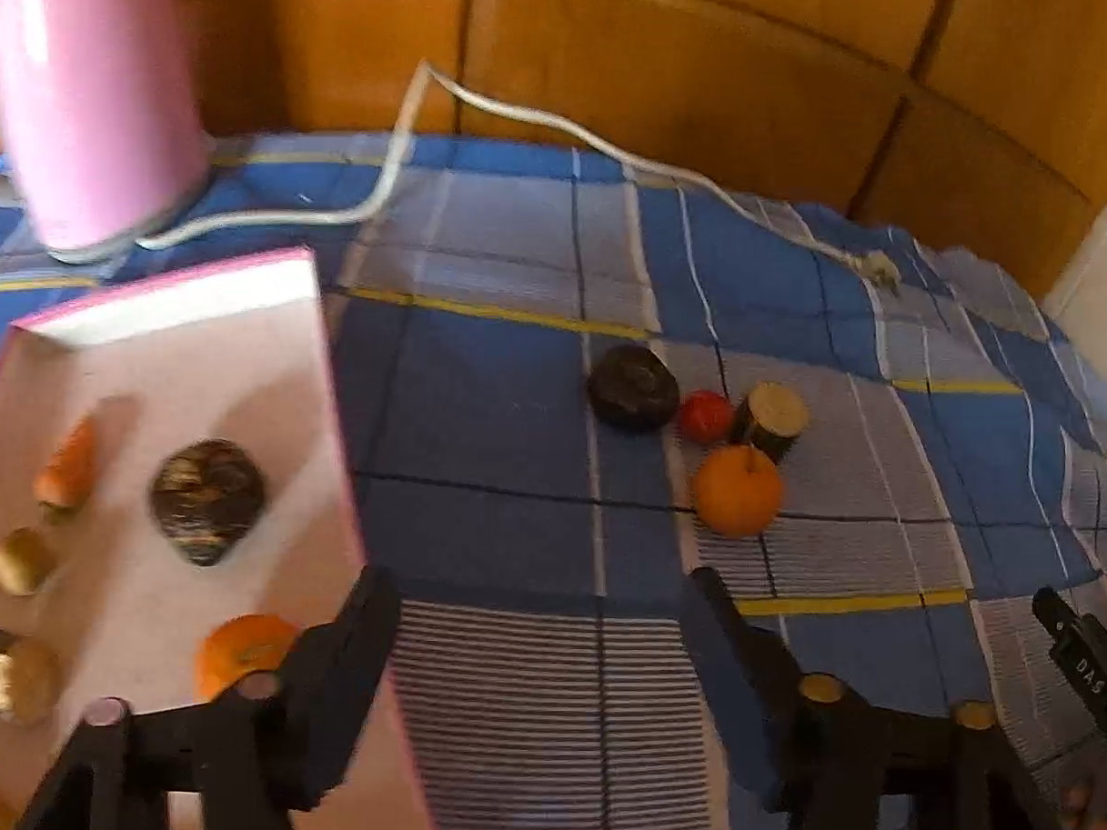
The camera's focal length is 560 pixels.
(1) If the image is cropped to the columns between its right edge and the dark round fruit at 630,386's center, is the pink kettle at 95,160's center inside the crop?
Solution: no
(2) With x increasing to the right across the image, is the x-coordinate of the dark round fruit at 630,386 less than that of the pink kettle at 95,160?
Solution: no
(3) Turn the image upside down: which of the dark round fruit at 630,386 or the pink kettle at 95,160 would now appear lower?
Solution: the pink kettle
